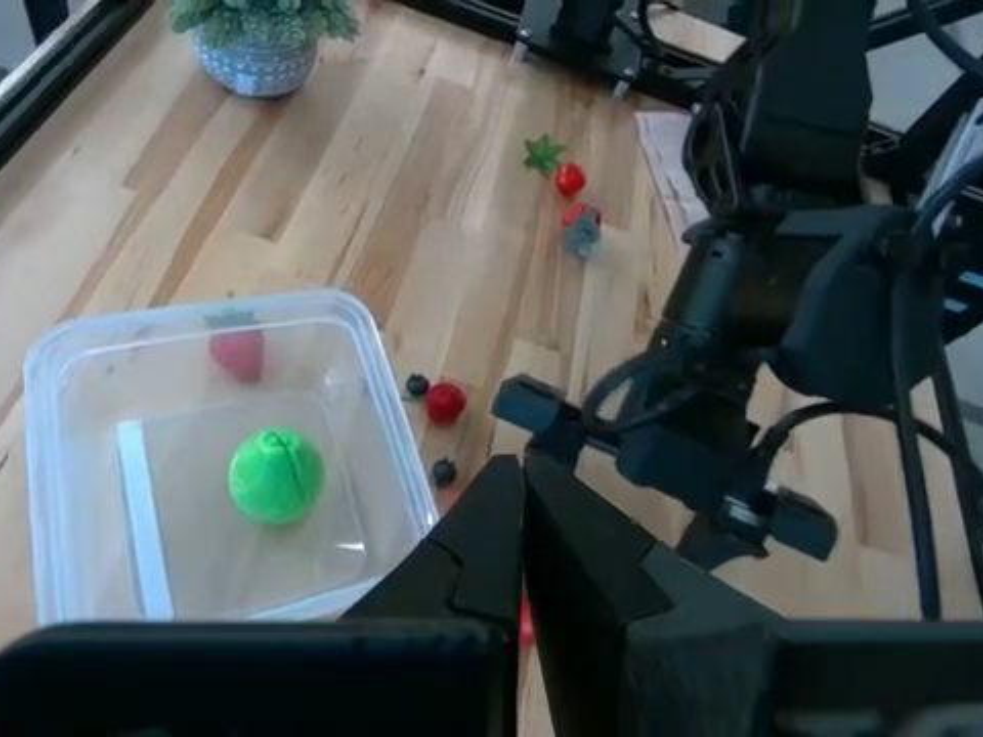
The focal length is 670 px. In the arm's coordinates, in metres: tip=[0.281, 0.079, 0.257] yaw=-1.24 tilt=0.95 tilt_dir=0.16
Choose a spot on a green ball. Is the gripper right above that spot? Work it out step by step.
Green ball: pixel (279, 475)
Spot straight below the gripper: (366, 702)
Gap right in the picture ≈ -0.059 m
Gap up in the picture ≈ 0.104 m
Picture right, in the arm's axes = (cos(yaw), sin(yaw)) = (cos(-1.24), sin(-1.24)) = (0.325, -0.946)
Picture up, in the arm's axes = (-sin(yaw), cos(yaw)) = (0.946, 0.325)
Move = gap right × picture right + gap up × picture up = -0.059 × (0.325, -0.946) + 0.104 × (0.946, 0.325) = (0.079, 0.090) m
New position = tip + move = (0.281, 0.079) + (0.079, 0.090) = (0.360, 0.169) m
Length of the move = √(0.079² + 0.090²) = 0.120 m
Lined up (within 0.02 m)? 0.120 ≥ 0.02, so no
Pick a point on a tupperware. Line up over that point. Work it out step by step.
Tupperware: pixel (87, 369)
Spot straight below the gripper: (366, 702)
Gap right in the picture ≈ -0.177 m
Gap up in the picture ≈ 0.165 m
Picture right, in the arm's axes = (cos(yaw), sin(yaw)) = (cos(-1.24), sin(-1.24)) = (0.325, -0.946)
Picture up, in the arm's axes = (-sin(yaw), cos(yaw)) = (0.946, 0.325)
Move = gap right × picture right + gap up × picture up = -0.177 × (0.325, -0.946) + 0.165 × (0.946, 0.325) = (0.099, 0.221) m
New position = tip + move = (0.281, 0.079) + (0.099, 0.221) = (0.380, 0.300) m
Length of the move = √(0.099² + 0.221²) = 0.242 m
Lined up before moving (within 0.02 m)? 0.242 ≥ 0.02, so no
